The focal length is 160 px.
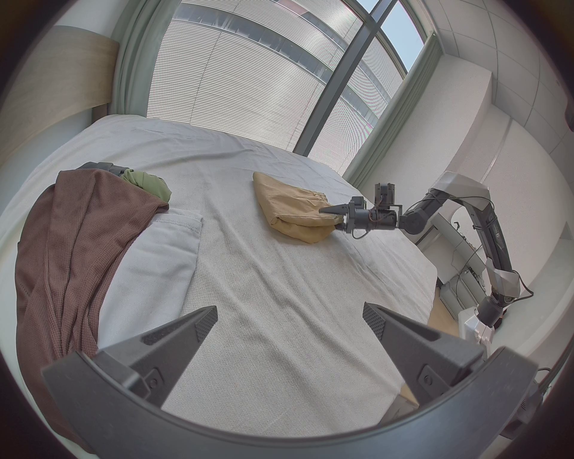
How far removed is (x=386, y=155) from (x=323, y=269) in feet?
7.062

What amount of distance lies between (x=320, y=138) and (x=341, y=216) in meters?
1.324

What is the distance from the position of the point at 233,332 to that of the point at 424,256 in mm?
1228

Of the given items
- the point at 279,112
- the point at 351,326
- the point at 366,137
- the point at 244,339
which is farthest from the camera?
the point at 366,137

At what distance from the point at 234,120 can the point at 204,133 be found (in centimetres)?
43.0

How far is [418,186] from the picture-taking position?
1.499 metres

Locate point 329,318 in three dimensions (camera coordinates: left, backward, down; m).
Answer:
(-0.078, -0.255, 0.161)

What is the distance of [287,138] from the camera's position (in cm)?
134.5

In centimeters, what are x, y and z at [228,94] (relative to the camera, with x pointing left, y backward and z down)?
(42.5, -85.8, -98.4)

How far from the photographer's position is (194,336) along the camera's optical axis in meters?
0.064

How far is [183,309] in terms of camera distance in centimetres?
16.7

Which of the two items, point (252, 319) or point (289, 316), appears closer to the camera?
point (252, 319)

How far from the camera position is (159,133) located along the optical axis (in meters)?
0.504

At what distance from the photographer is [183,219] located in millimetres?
234

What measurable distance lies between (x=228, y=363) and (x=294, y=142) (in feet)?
5.300

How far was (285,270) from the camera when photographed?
0.296 m

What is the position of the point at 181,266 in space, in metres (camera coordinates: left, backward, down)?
(0.151, -0.191, 0.052)

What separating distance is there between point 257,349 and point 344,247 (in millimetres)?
373

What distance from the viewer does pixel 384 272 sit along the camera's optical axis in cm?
45.2

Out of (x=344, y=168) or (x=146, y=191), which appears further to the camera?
(x=344, y=168)

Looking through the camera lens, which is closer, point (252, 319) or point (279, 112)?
point (252, 319)

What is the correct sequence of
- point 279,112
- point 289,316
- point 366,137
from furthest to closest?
1. point 366,137
2. point 279,112
3. point 289,316

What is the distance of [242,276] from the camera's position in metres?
0.247
